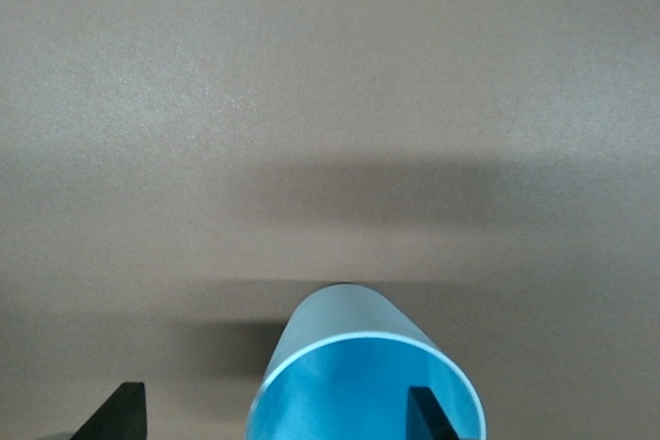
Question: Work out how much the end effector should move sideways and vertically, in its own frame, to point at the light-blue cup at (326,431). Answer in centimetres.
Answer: Right: 1.9 centimetres and down: 2.1 centimetres.

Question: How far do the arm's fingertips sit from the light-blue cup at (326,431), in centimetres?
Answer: 3.7 centimetres.

